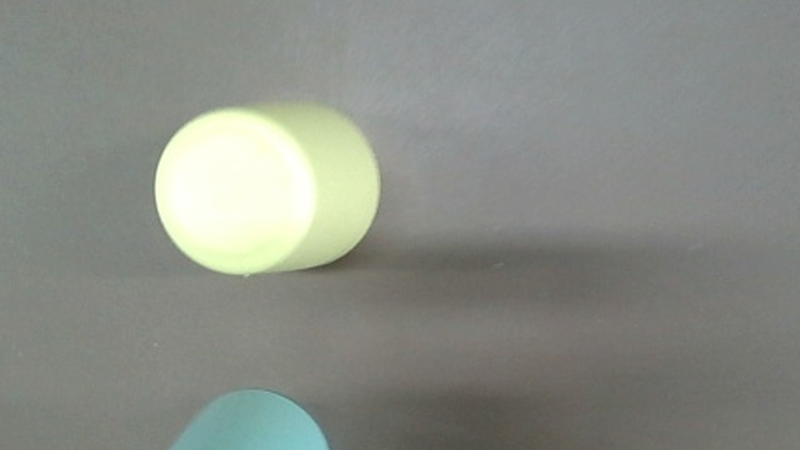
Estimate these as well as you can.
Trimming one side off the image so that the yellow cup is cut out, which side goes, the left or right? left
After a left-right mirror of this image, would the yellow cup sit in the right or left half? right
